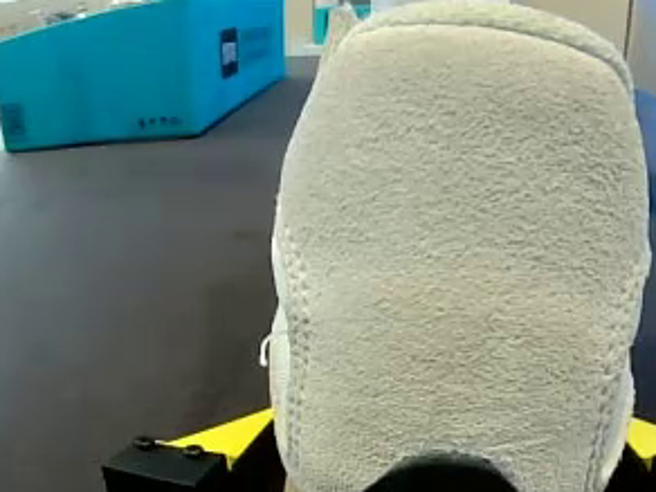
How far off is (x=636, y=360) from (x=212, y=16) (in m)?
0.48

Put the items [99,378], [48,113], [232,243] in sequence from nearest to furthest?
[99,378], [232,243], [48,113]

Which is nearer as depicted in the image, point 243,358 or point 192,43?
point 243,358

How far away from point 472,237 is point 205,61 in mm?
466

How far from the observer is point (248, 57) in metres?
0.58

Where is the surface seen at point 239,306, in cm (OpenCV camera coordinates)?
(-4.1, 2.7, 21.3)

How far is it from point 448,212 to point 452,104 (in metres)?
0.01

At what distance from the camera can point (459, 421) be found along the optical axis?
0.203ft

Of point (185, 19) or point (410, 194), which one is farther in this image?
point (185, 19)

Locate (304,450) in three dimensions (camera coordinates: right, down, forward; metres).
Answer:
(-0.005, 0.032, 0.071)

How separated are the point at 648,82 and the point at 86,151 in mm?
2300

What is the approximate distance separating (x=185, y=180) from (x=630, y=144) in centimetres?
34.4

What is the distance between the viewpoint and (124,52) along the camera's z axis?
0.42 m

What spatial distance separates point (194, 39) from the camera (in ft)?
1.40

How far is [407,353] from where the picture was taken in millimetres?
63

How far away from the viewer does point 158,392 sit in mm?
168

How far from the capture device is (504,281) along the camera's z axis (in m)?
0.06

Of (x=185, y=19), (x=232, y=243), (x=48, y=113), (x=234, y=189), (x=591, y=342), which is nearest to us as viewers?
(x=591, y=342)

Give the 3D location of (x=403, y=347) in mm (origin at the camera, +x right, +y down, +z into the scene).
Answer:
(10, 14, 63)

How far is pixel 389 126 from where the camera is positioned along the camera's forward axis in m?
0.06

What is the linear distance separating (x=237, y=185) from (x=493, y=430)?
0.30 metres

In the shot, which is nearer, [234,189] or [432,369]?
[432,369]

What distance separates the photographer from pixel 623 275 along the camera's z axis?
0.06 metres
